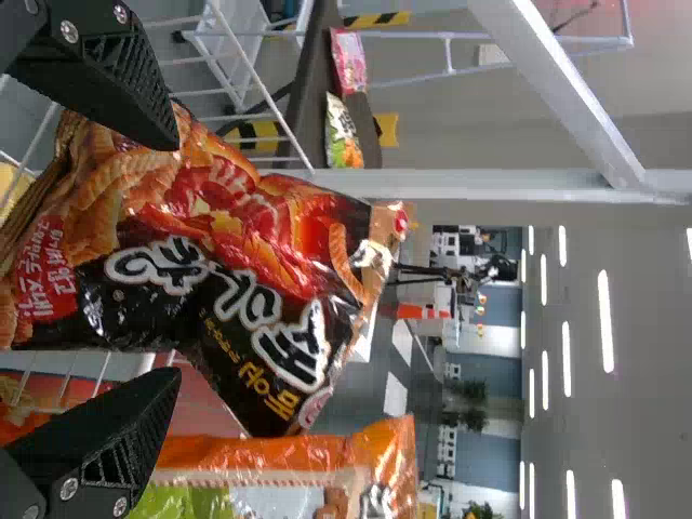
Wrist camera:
Q1. Estimate depth: the surface at (418, 327). Use cm.
A1. 680.0 cm or so.

Q2. Estimate depth: the surface at (342, 280). Use cm.
A2. 23.1 cm or so.

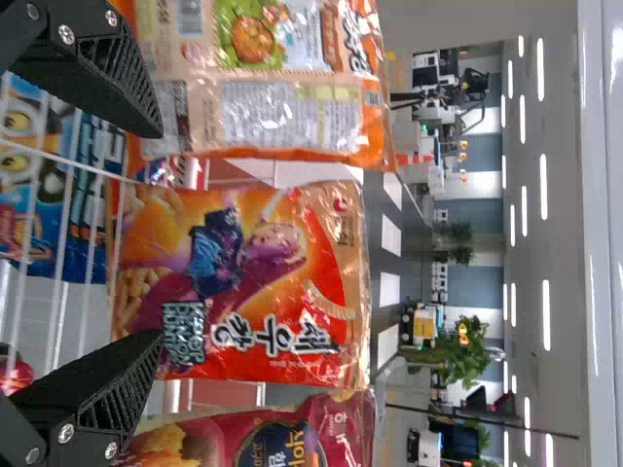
Q3. Estimate depth: the surface at (32, 71). Use cm.
A3. 10.9 cm or so.

Q4. Estimate depth: the surface at (274, 351). Use cm.
A4. 28.5 cm or so.

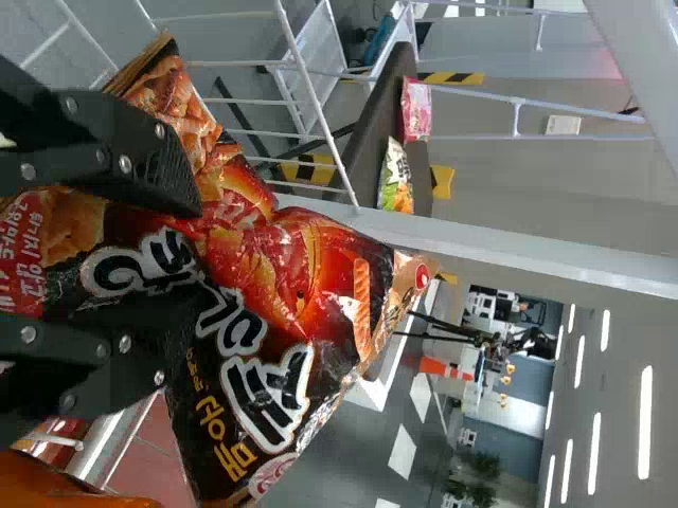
Q5. Estimate depth: the surface at (655, 224). Use cm.
A5. 135.7 cm or so.

Q6. Estimate depth: the surface at (272, 397). Use cm.
A6. 15.3 cm or so.

